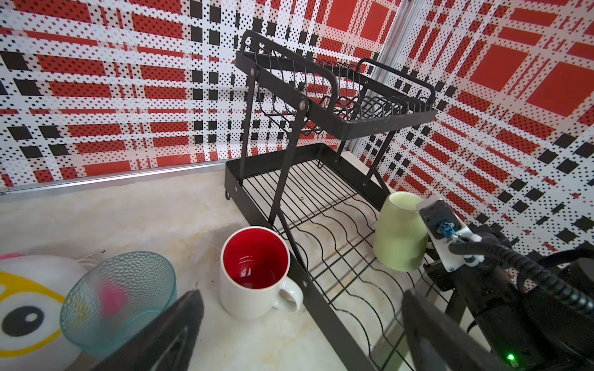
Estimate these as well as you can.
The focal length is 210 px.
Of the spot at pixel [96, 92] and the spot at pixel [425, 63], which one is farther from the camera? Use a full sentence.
Given the spot at pixel [425, 63] and the spot at pixel [96, 92], the farther one from the lens is the spot at pixel [425, 63].
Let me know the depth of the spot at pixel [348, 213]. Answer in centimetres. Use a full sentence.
From where the picture was taken, the spot at pixel [348, 213] is about 47.3 centimeters away.
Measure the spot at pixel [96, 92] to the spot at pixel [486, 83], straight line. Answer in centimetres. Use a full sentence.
As the crow flies, the spot at pixel [96, 92] to the spot at pixel [486, 83] is 76.5 centimeters.
